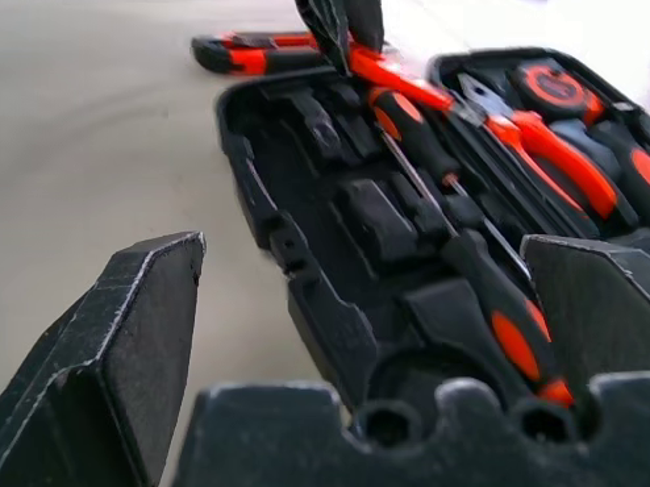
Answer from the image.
Q: Tell me how far into the scene the surface at [392, 344] sits, measured from the camera. Say it as you would aloud.
A: Two hundred twenty millimetres.
Q: Looking at this photo, what's the depth of the surface at [390, 261]? Say it as you would aloud.
A: Two hundred fifty-one millimetres.
Q: Compute the depth of the surface at [433, 87] in camera coordinates. Say it as you would aloud.
A: Three hundred twenty-seven millimetres.
Q: Tell me the distance from the camera to the surface at [304, 470]. Say it as you would aloud.
A: Forty-six millimetres.
Q: Work out how far the surface at [433, 87] is from the surface at [304, 470]. Say it as you would aloud.
A: Three hundred thirteen millimetres.
Q: Which one is closer to the lens, the surface at [296, 213] or the surface at [126, 279], in this image?
A: The surface at [126, 279].
Q: Can you tell how far the surface at [9, 259] is from the camera? Say it as you would aloud.
A: Two hundred thirty-seven millimetres.
